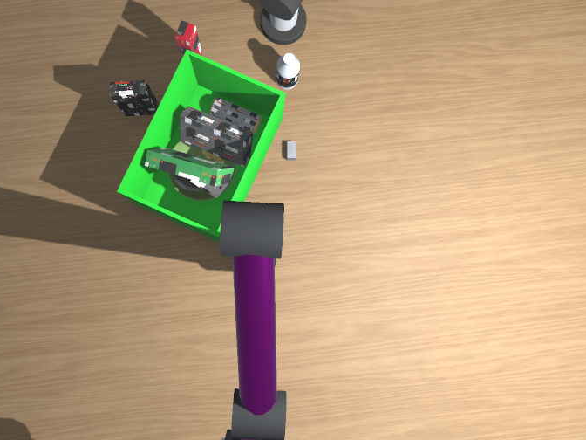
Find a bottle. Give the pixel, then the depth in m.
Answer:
(288, 71), 1.563 m

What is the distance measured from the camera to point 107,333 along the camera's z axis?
1575mm

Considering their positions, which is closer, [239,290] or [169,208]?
[239,290]

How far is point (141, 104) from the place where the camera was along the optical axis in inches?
61.12

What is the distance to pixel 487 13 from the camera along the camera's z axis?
1.734m

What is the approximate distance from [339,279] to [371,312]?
0.397 feet

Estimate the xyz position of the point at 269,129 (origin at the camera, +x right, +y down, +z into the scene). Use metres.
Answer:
(-0.056, -0.218, 1.463)

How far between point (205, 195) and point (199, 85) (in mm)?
310

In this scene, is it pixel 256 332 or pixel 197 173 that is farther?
pixel 197 173

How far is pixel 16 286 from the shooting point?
157.7 centimetres

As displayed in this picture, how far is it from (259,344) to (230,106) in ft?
2.789

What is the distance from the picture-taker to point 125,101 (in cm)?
152.2

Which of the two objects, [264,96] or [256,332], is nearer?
[256,332]

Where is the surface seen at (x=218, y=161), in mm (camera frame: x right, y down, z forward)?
(-195, -154, 1582)

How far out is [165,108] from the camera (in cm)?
145.5

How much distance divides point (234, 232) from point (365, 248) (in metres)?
0.849

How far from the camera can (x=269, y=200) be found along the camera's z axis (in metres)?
1.638

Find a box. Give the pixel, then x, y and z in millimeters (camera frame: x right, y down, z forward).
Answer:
[189,166], at (-239, -124, 1393)

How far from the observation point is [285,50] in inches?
66.56
